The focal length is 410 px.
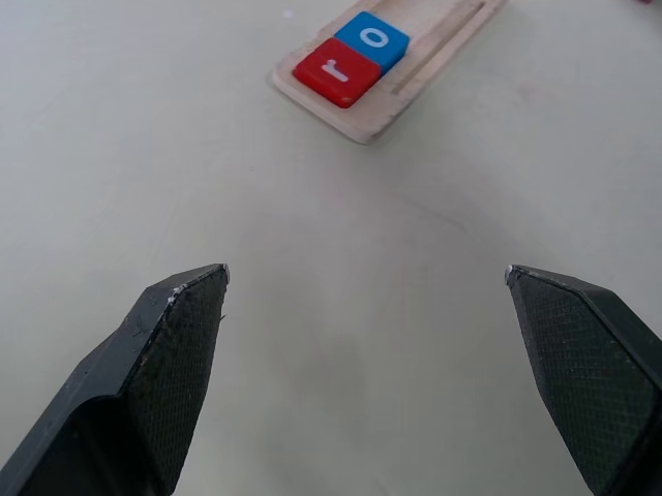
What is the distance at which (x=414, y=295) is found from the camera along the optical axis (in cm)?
15.4

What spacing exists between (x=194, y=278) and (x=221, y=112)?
0.393ft

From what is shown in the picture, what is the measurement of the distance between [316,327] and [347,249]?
34 mm

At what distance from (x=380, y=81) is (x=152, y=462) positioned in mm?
187

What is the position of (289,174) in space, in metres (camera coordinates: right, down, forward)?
(-0.017, -0.031, 0.171)

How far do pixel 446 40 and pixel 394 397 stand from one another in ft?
0.622

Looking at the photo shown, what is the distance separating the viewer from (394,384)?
0.137m

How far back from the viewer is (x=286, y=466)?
0.364 ft

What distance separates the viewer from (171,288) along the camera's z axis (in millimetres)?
74

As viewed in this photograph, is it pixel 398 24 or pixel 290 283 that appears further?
pixel 398 24

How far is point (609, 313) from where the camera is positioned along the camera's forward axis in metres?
0.069

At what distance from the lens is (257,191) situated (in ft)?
0.539

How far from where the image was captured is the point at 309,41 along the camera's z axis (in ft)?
0.665

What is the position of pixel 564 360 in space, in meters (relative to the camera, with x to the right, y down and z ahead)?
(0.044, 0.021, 0.077)

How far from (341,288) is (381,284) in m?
0.015

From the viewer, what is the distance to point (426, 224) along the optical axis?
0.558ft

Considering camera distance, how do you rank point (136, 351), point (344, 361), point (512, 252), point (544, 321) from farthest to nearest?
point (512, 252) > point (344, 361) > point (544, 321) > point (136, 351)

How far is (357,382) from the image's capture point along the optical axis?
136 millimetres

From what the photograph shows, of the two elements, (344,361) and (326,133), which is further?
(326,133)

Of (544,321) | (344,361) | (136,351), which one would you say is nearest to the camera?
(136,351)

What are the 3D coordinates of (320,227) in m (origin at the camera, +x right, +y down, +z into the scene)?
(-0.004, -0.009, 0.161)

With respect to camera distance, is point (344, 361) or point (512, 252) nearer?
point (344, 361)

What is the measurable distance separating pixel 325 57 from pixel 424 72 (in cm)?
5.3
